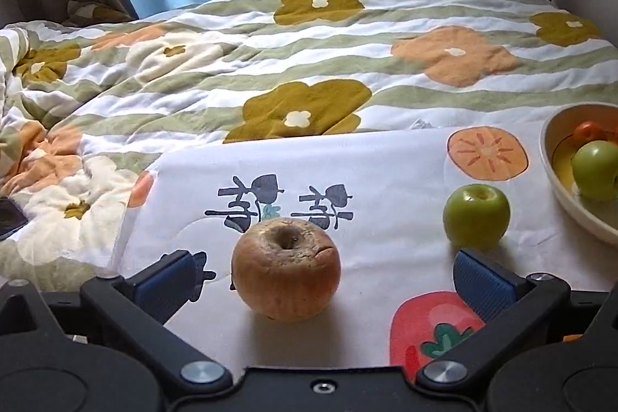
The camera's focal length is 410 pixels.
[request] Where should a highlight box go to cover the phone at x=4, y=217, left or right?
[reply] left
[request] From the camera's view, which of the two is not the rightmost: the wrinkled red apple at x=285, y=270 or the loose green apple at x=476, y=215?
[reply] the wrinkled red apple
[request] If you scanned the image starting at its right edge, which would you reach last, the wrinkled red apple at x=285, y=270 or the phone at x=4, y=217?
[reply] the phone
